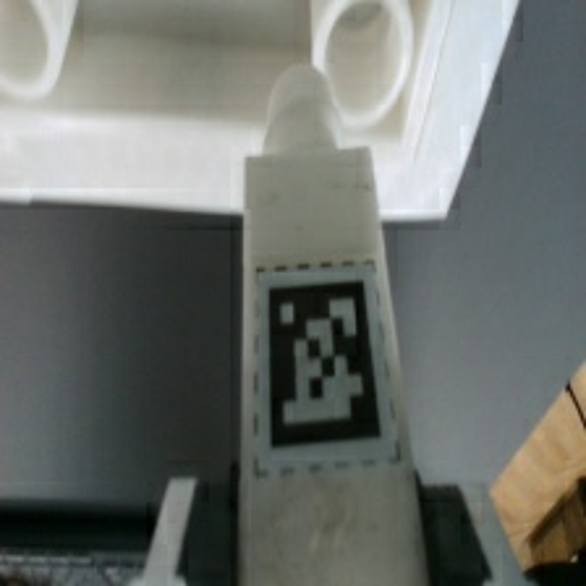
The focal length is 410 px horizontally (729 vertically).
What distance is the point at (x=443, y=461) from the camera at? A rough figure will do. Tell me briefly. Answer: The depth at the point at (x=443, y=461) is 37 centimeters.
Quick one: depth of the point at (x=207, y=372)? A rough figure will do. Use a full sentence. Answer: Seen from the camera, the point at (x=207, y=372) lies at a depth of 29 centimeters.
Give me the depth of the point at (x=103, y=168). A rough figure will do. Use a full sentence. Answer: Seen from the camera, the point at (x=103, y=168) lies at a depth of 16 centimeters.
